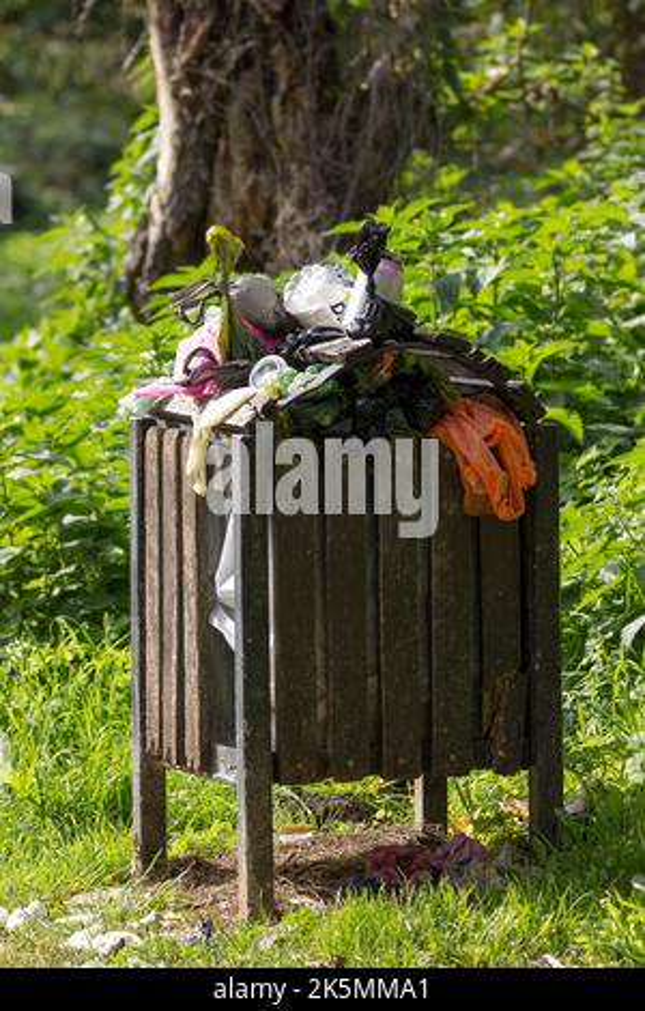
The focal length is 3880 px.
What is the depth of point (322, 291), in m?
9.125
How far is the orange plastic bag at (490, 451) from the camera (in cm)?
866.4
